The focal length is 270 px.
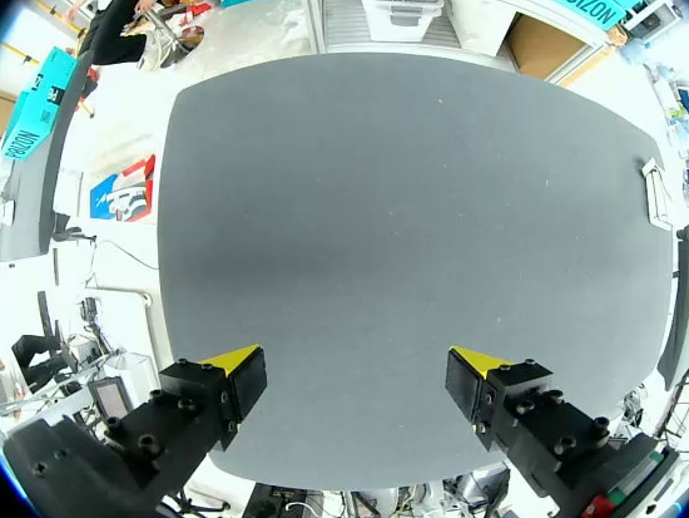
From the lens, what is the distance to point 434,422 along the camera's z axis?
0.322 m

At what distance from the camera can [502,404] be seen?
0.196 ft

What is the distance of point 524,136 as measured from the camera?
0.993 ft

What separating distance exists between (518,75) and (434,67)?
0.163 metres

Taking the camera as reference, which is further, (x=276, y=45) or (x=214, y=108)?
(x=276, y=45)

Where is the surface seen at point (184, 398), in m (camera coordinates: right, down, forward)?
(-0.051, 0.044, 0.065)

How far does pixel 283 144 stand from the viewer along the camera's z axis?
32.0 centimetres

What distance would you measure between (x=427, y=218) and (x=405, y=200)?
0.119ft

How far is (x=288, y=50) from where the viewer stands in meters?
1.057

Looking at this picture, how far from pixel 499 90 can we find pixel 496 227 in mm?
227

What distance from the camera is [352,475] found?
33.2cm

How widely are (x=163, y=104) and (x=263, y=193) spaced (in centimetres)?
152.3

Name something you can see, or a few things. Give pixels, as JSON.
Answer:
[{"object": "bag", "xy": [653, 195]}]

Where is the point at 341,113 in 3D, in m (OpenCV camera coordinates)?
(-0.006, -0.193, 0.316)

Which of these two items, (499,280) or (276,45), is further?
(276,45)

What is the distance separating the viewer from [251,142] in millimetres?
322

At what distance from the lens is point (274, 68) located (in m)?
0.318
